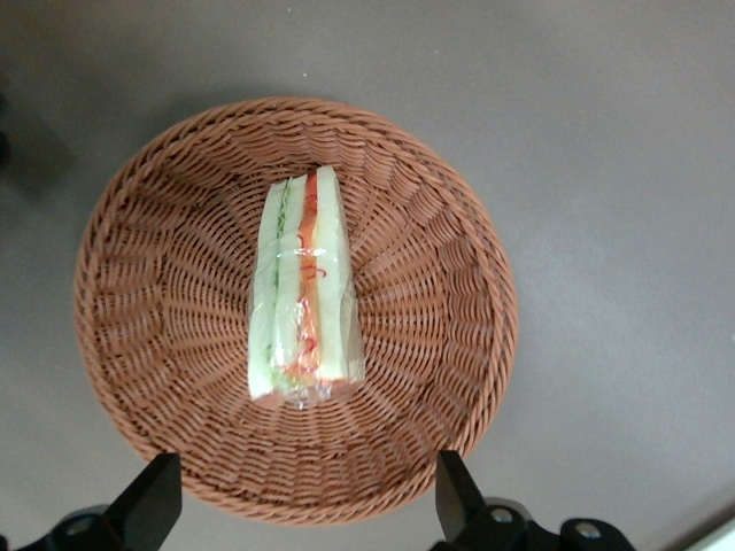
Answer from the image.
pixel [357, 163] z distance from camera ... 292 millimetres
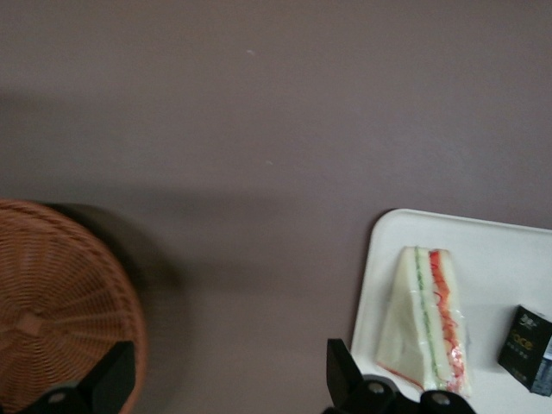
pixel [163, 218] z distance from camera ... 378 millimetres
